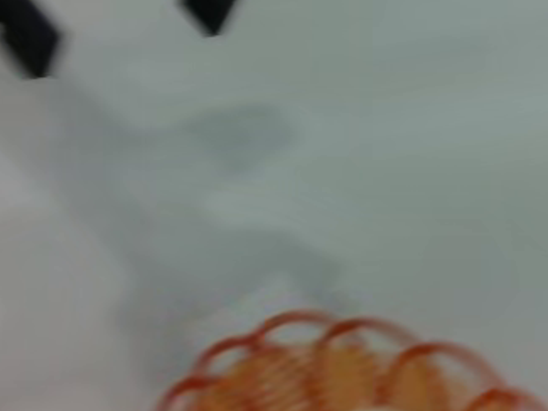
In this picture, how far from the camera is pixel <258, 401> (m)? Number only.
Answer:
0.372
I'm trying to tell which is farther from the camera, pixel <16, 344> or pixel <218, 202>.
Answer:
pixel <218, 202>
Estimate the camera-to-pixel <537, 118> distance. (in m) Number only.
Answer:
0.598
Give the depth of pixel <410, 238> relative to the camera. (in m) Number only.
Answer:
0.508
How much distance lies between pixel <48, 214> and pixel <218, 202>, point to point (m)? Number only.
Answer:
0.083
